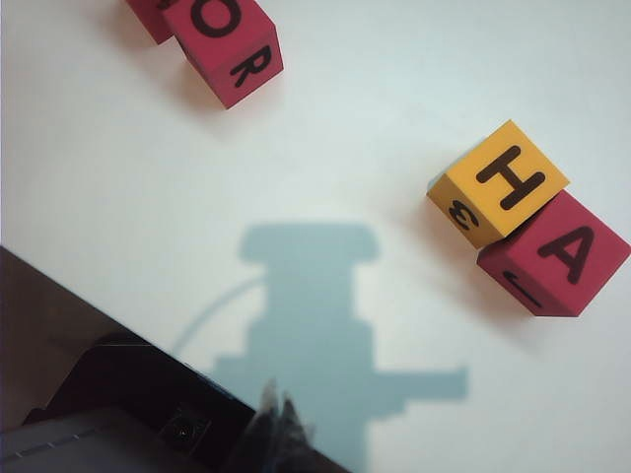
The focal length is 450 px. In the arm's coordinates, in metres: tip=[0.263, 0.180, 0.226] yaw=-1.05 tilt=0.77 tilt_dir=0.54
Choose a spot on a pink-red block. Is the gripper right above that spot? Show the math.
Pink-red block: pixel (227, 36)
Spot straight below the gripper: (313, 359)
Gap right in the picture ~ -0.055 m
Gap up in the picture ~ 0.189 m
Picture right, in the arm's axes = (cos(yaw), sin(yaw)) = (cos(-1.05), sin(-1.05)) = (0.498, -0.867)
Picture up, in the arm's axes = (-sin(yaw), cos(yaw)) = (0.867, 0.498)
Move = gap right * picture right + gap up * picture up = -0.055 * (0.498, -0.867) + 0.189 * (0.867, 0.498) = (0.136, 0.142) m
Goal = tip + move = (0.263, 0.180) + (0.136, 0.142) = (0.399, 0.322) m
Distance to move = sqrt(0.136**2 + 0.142**2) = 0.197 m
Lined up (within 0.02 m)? 0.197 >= 0.02, so no
